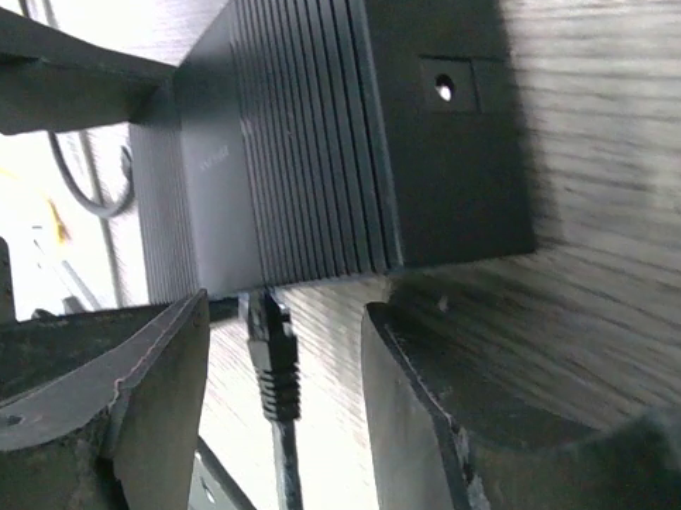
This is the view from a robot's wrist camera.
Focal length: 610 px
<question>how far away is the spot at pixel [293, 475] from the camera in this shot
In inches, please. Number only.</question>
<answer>6.3</answer>
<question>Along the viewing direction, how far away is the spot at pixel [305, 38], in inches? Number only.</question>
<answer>4.2</answer>
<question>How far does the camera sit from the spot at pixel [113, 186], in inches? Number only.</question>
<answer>13.7</answer>
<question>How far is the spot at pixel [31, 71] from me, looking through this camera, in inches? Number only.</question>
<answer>6.4</answer>
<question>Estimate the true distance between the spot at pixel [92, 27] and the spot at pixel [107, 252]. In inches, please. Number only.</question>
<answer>5.4</answer>
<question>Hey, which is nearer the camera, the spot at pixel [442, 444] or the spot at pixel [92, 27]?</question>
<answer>spot at pixel [442, 444]</answer>
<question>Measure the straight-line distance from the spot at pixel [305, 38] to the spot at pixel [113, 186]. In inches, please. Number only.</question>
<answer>10.8</answer>
